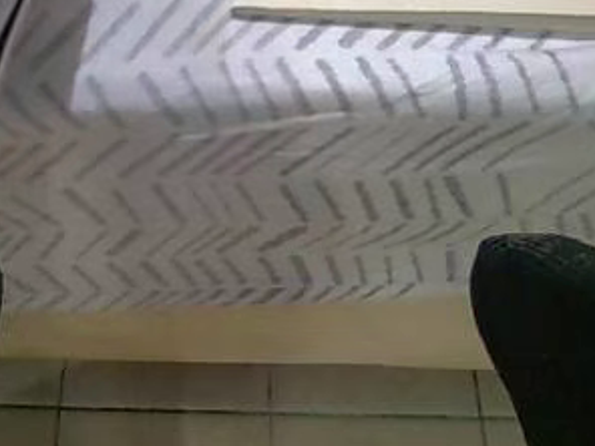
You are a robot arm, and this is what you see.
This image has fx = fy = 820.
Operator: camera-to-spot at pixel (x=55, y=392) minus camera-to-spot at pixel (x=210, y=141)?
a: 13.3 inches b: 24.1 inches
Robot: a: 13.3 inches
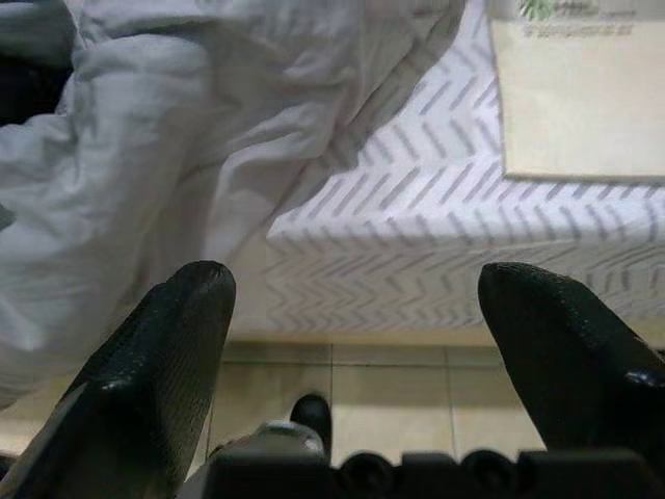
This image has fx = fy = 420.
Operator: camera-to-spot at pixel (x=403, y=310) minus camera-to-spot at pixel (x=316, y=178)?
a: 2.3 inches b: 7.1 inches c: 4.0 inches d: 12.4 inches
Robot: c: 4.0 inches
